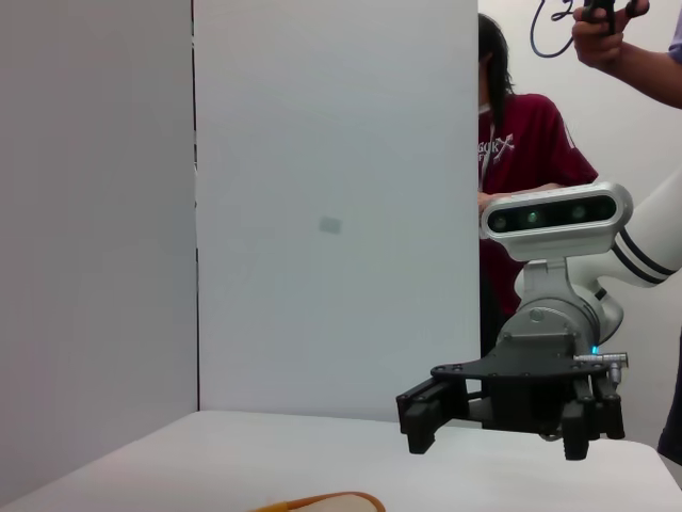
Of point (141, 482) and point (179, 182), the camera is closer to point (141, 482).
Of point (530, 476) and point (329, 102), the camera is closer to point (530, 476).
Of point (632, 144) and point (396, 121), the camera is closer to point (396, 121).
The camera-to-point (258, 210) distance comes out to 37 in.
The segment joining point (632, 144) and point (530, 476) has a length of 50 in.
